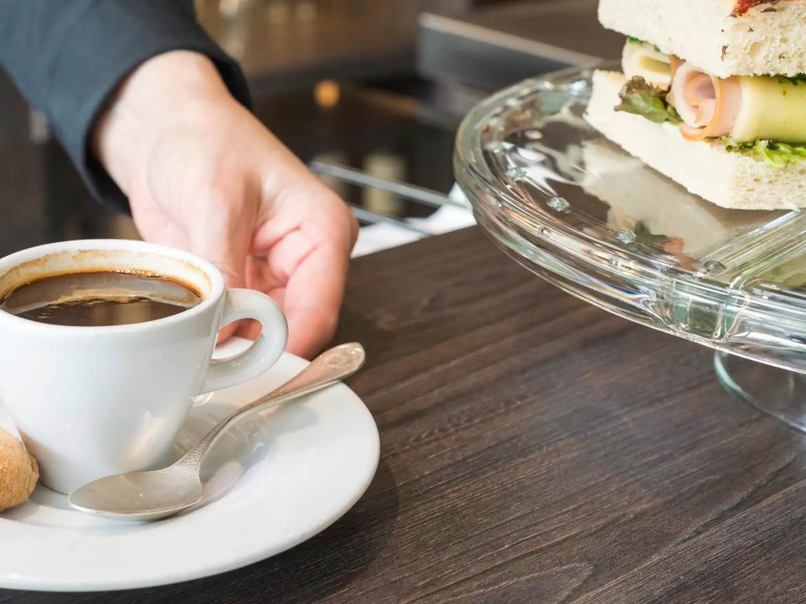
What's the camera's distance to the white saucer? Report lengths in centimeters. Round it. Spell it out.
Forty centimetres
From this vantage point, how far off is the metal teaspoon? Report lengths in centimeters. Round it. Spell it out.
Forty-five centimetres
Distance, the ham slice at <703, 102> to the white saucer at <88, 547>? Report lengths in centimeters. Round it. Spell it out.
Twenty-eight centimetres
